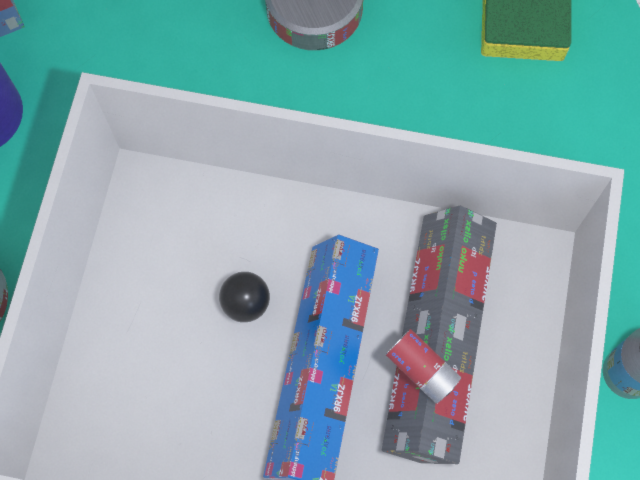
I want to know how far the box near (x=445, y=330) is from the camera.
about 30.1 in
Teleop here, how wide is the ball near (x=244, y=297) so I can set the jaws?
about 1.5 in
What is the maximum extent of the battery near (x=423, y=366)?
about 2.0 in
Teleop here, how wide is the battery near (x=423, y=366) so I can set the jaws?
about 1.0 in
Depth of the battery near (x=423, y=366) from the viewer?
about 28.6 in
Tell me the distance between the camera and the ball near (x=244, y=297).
about 31.2 in
